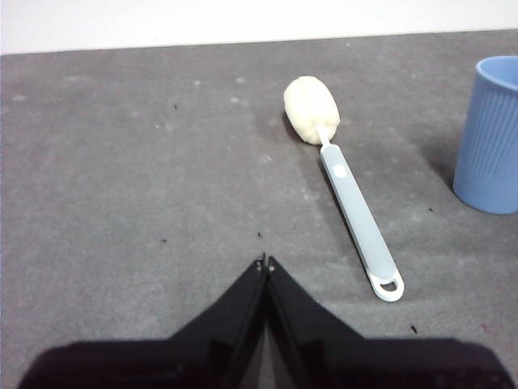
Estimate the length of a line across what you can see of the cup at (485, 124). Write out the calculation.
Real span ≈ 12.1 cm
Opposite edges: (485, 58), (485, 211)
Apparent span = 211 − 58 = 153 px
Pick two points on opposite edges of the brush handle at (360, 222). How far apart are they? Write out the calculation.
Real span ≈ 1.9 cm
Opposite edges: (349, 228), (372, 218)
Apparent span = √((372 − 349)² + (228 − 218)²) = 25 px
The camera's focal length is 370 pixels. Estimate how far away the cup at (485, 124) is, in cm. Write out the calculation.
Depth = focal length × real span / apparent span = 370 × 12.1 / 153 = 29.3 cm
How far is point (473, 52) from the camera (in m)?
0.642
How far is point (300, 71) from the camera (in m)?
0.574
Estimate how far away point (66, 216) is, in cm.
30.1
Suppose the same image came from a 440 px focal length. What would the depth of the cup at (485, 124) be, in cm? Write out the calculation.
Depth = focal length × real span / apparent span = 440 × 12.1 / 153 = 34.8 cm
